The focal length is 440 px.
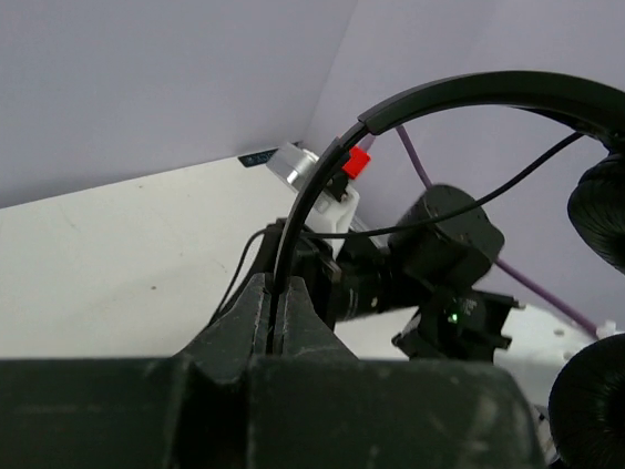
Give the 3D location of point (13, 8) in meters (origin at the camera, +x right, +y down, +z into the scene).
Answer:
(-0.328, -0.249, 0.463)

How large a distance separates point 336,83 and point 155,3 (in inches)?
15.71

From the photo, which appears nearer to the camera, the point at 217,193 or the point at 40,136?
the point at 40,136

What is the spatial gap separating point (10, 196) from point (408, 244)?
2.004ft

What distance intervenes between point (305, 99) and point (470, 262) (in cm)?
65.1

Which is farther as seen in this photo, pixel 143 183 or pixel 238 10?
pixel 143 183

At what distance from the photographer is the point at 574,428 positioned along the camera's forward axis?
0.531 feet

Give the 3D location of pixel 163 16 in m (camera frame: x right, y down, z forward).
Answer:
(-0.199, -0.291, 0.571)

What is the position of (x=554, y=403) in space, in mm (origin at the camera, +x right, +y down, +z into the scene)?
(94, 65, 170)

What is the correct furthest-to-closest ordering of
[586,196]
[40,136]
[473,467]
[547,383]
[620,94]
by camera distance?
[40,136] → [547,383] → [586,196] → [620,94] → [473,467]

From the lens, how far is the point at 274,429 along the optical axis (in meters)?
0.032

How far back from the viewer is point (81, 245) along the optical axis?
62.6 centimetres

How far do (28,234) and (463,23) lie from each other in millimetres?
711

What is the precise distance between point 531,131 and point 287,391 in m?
0.691

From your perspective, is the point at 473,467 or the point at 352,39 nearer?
the point at 473,467

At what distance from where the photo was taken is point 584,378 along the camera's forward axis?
0.551ft

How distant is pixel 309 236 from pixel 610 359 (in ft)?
0.585

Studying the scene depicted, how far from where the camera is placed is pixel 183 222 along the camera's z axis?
0.718 metres

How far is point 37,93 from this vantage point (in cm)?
54.4

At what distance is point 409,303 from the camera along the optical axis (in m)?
0.352

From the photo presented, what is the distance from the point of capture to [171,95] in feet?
2.201

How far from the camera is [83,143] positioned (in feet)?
2.099

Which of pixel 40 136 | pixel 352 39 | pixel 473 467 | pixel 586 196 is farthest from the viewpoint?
pixel 352 39
